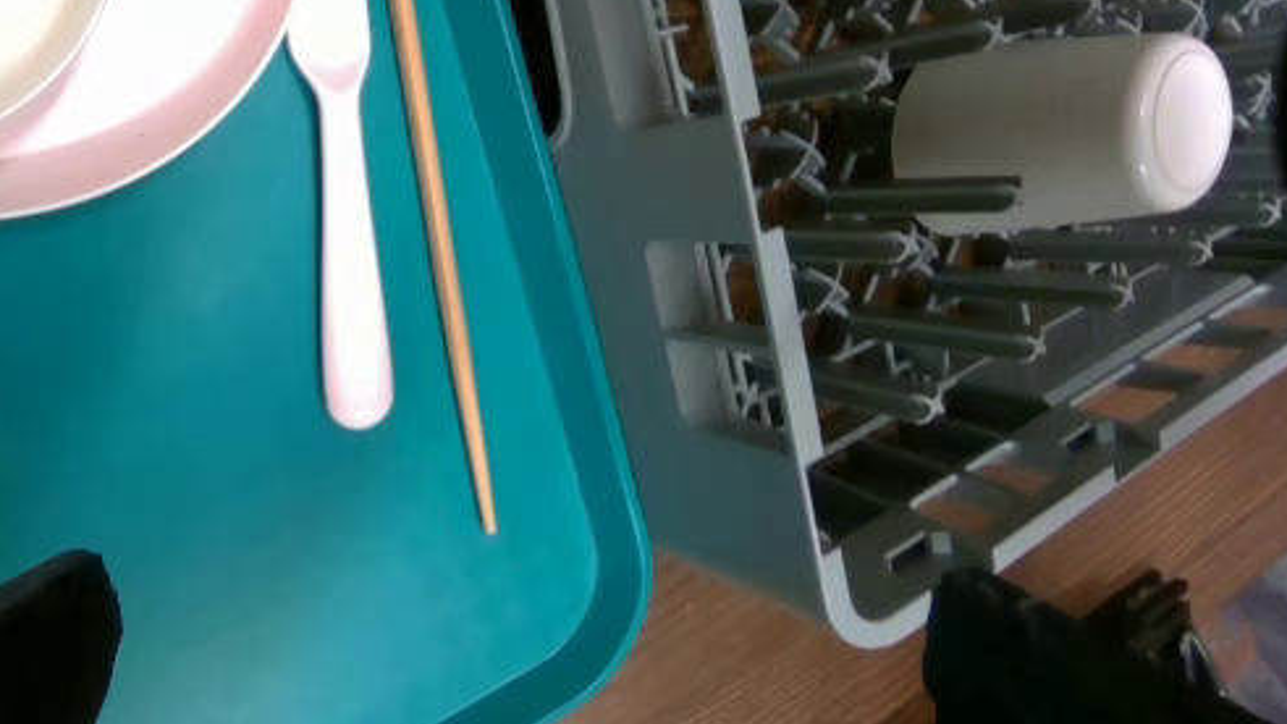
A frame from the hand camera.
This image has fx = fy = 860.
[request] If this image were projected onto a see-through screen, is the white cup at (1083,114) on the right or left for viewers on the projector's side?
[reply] right
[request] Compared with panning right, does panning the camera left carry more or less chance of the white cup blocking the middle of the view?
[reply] less
